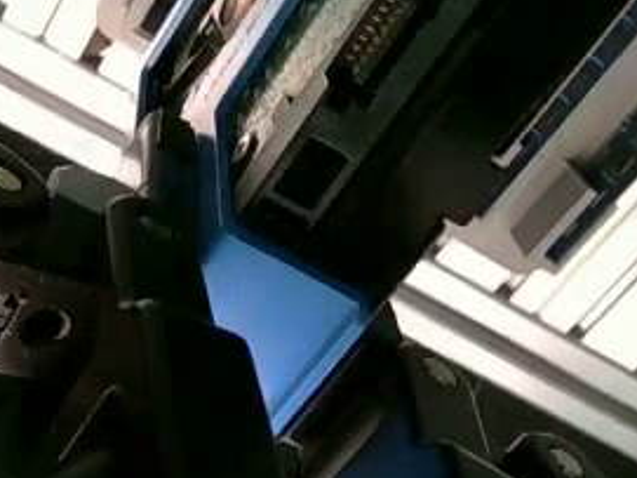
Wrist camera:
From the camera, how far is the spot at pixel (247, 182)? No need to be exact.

Approx. 132mm

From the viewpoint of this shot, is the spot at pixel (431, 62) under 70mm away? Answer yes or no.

No

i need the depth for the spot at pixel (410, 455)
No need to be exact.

Approx. 113mm

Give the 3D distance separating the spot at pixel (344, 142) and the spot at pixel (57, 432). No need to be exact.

Approx. 53mm

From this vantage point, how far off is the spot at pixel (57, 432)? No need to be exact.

Approx. 99mm

